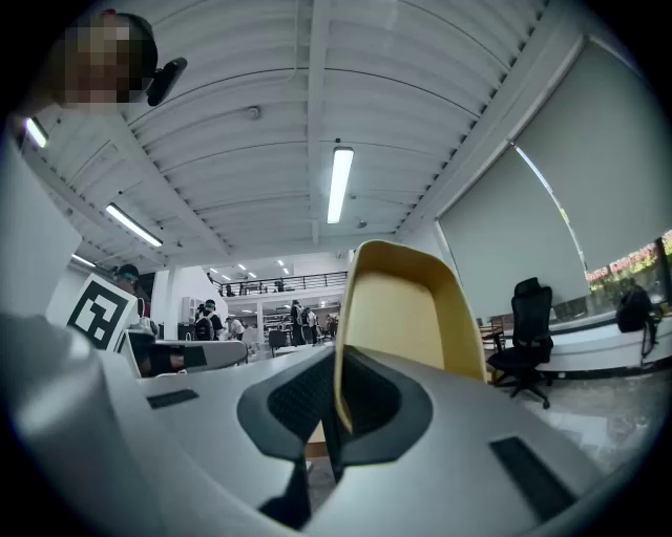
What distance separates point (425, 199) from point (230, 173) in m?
2.900

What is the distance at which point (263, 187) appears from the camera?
181.1cm

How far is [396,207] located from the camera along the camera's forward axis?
2666 mm

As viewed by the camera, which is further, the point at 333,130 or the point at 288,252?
the point at 288,252

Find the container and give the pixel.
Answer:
[404, 316]

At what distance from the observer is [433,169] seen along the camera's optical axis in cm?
189.0

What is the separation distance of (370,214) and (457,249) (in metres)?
1.597

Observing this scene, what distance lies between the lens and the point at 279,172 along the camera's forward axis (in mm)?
1670

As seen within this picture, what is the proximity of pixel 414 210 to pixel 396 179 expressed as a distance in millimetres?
914

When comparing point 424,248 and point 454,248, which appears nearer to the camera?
point 454,248

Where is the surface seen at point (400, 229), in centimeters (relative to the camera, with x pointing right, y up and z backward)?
(133.8, 85.2, -327.5)

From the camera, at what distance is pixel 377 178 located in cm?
201.3

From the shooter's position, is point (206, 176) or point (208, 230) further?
point (208, 230)

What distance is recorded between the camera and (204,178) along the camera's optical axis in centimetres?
141.7

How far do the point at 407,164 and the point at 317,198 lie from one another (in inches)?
52.31

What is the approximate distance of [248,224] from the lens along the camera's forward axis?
242.9 cm

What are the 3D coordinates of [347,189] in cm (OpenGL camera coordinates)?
(11.4, 113.8, -214.2)

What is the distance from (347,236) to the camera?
132.96 inches
